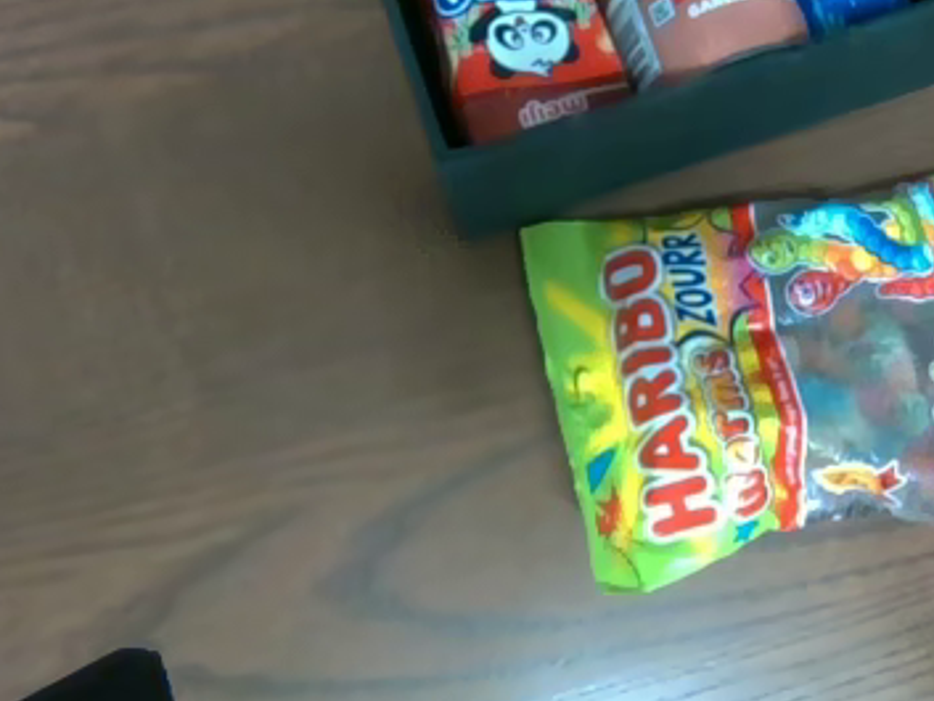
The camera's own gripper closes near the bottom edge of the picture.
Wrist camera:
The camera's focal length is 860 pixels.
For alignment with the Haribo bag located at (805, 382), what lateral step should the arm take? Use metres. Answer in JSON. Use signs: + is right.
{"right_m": 0.085}
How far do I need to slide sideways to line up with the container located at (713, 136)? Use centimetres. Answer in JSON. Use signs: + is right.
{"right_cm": 5.6}
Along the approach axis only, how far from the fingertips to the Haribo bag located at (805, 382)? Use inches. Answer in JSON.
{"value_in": 7.9}
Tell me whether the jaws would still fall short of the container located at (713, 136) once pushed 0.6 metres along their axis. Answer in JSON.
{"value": false}
